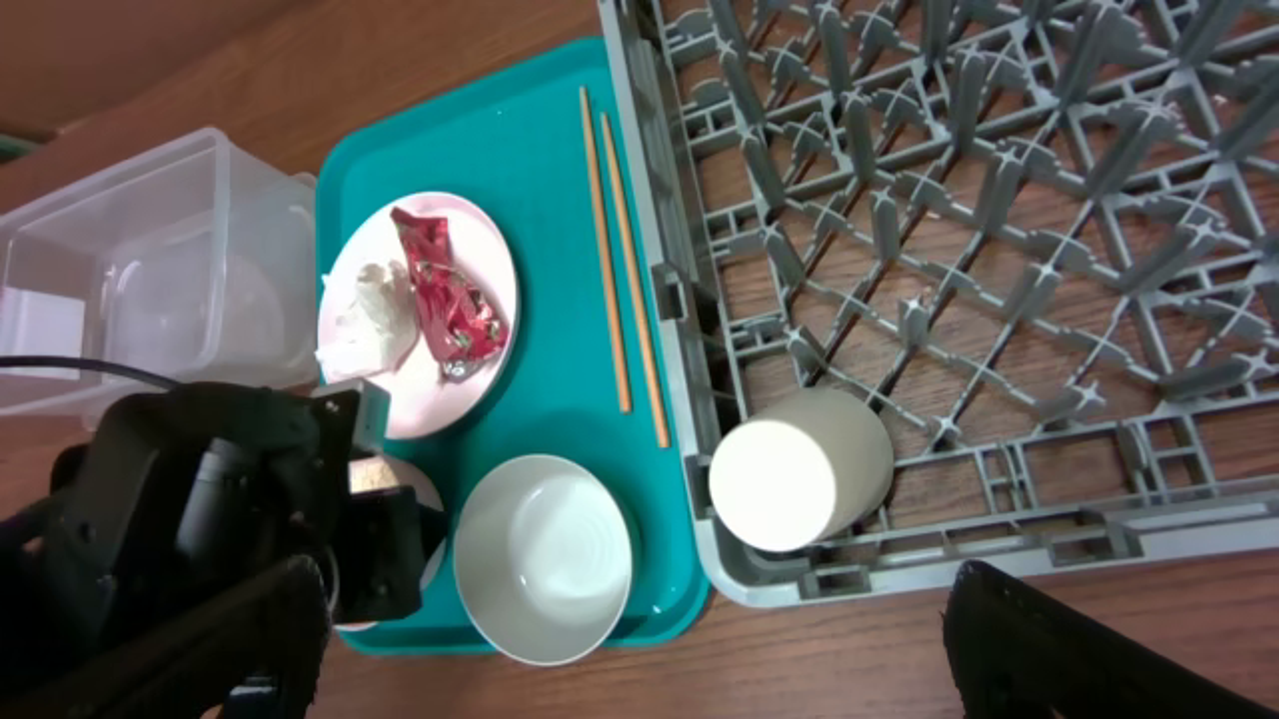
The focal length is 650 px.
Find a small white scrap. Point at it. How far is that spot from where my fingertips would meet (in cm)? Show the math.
Where the fingertips would meet: pixel (632, 594), depth ≈ 9.5 cm
Small white scrap: pixel (374, 320), depth ≈ 46.9 cm
Forward = object depth - fingertip depth = 46.9 - 9.5 = 37.4 cm
Right of the fingertips ≈ -18.8 cm
Down from the fingertips ≈ -6.1 cm
Distance = √(forward² + right² + down²) = √(37.4² + (-18.8)² + (-6.1)²) = 42.3 cm
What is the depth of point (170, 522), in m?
0.23
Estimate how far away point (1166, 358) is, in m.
0.30
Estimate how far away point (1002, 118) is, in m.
0.35
